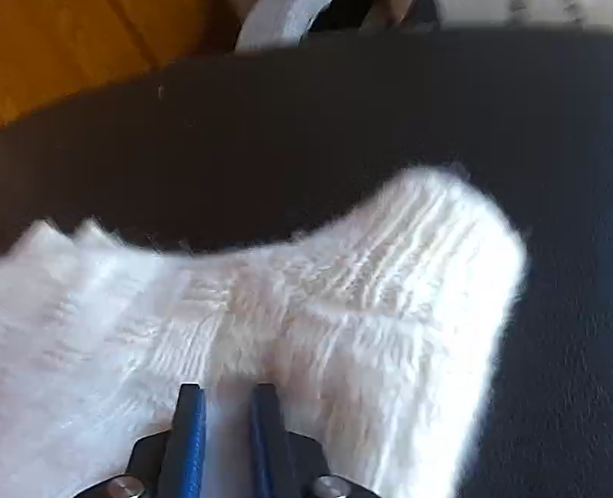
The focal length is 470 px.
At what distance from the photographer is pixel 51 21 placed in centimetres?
68.8

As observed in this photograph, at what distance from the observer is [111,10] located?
2.612 ft

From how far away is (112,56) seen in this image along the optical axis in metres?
0.812

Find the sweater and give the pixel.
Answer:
(237, 336)

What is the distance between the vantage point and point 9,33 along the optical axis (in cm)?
61.9
